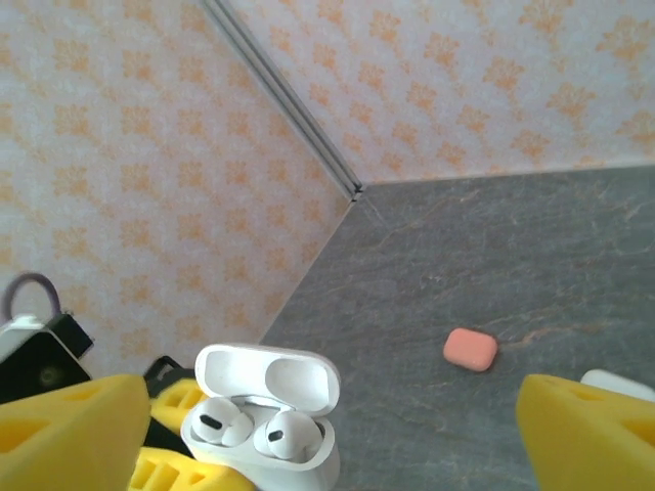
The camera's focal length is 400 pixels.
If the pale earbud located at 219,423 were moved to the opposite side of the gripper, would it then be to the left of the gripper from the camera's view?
no
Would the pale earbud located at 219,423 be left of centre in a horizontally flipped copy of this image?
no
